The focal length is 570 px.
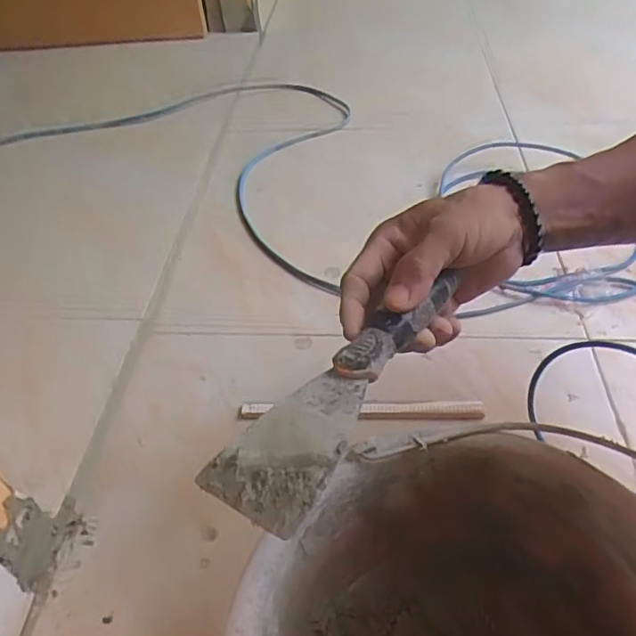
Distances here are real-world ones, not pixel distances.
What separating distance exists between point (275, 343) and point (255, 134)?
50.6 centimetres

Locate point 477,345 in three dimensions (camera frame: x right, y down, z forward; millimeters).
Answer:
(171, 29, 608)

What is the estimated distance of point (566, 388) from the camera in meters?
0.564

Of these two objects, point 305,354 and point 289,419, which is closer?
point 289,419

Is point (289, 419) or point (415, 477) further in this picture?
point (415, 477)

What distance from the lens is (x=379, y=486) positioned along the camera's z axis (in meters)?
0.369

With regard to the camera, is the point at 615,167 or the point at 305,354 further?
the point at 305,354

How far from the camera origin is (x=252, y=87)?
3.490 feet

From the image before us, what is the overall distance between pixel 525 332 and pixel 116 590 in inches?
18.62

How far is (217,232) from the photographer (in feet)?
2.561

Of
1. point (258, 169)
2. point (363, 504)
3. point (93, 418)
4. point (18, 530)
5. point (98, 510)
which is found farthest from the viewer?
point (258, 169)

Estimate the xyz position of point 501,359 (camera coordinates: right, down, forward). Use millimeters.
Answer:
(193, 44, 600)

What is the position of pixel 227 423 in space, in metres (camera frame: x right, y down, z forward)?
(-0.091, 0.106, 0.569)

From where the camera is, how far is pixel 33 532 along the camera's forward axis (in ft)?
1.499

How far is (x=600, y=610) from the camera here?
1.145 ft

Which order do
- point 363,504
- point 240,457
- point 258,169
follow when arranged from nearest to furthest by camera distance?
point 240,457
point 363,504
point 258,169

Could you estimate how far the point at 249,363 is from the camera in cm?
61.9

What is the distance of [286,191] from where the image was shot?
0.913 m

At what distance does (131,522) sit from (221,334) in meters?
0.228

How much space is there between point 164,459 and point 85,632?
0.152 meters

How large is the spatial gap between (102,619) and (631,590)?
1.236 ft

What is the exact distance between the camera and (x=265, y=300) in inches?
27.21

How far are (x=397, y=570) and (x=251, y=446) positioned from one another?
175 mm
